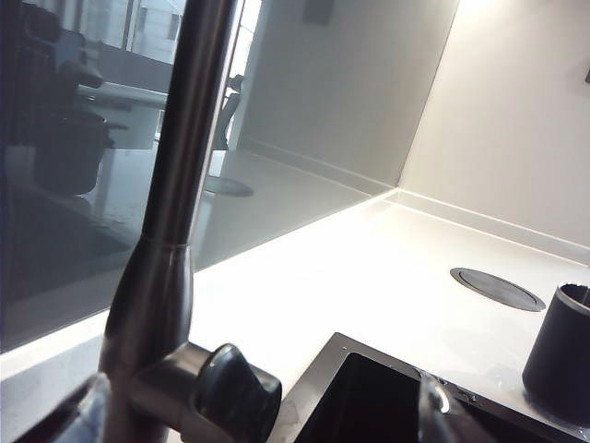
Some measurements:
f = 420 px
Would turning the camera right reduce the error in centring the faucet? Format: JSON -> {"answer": "no"}
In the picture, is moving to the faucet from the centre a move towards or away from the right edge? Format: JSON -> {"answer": "away from"}
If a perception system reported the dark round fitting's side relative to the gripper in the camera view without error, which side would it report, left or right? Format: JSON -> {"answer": "right"}
